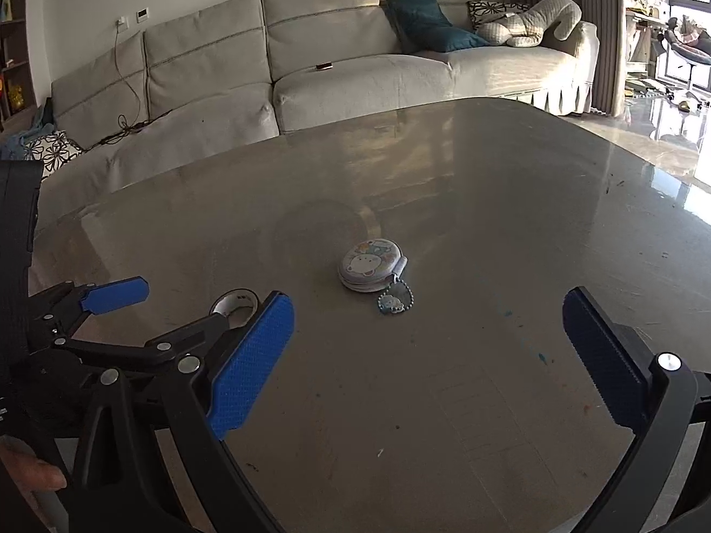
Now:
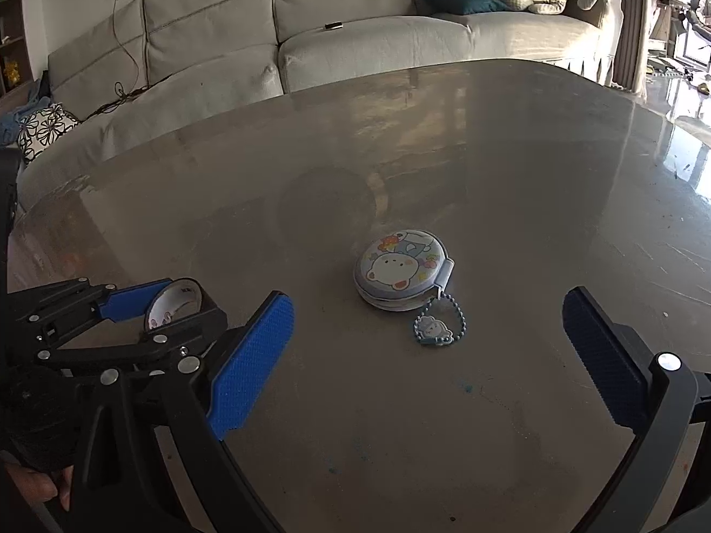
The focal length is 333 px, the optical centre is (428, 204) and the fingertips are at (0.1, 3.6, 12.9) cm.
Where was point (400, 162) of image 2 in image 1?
[390, 194]
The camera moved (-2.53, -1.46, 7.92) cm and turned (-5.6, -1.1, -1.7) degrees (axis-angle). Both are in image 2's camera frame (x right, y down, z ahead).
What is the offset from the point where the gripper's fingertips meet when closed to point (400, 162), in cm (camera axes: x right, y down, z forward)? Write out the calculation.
Same point in image 1: (390, 194)
Lens distortion: small
With the camera's turn undone = (390, 194) rotated by (5.6, 1.1, 1.7) degrees = (397, 160)
Disparity in x = 397 - 400 = -3 px, too small to triangulate
Depth ~ 31.5 cm
Right of the camera = (x - centre x) * depth / focal length = (400 - 428) * 31.5 / 333 = -2.6 cm
Down from the camera = (y - centre y) * depth / focal length = (162 - 204) * 31.5 / 333 = -4.0 cm
Offset = (right, down, depth) - fingertips = (-2.6, -4.0, 31.5) - (0.1, 3.6, 12.9) = (-2.7, -7.6, 18.6) cm
Would closing now pinch that exact spot? no
